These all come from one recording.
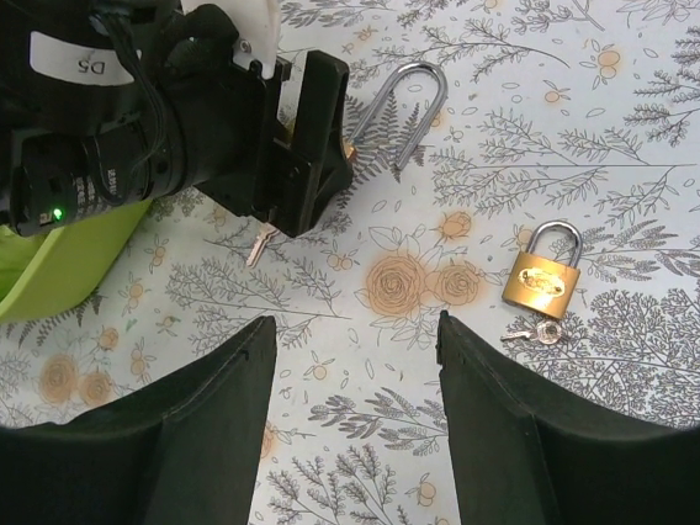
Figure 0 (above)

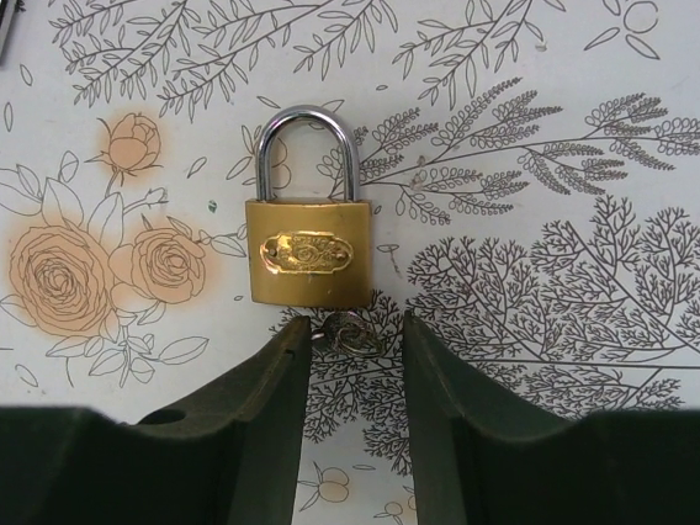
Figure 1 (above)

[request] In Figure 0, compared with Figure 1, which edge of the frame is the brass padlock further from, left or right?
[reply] left
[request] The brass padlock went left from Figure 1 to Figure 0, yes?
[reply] no
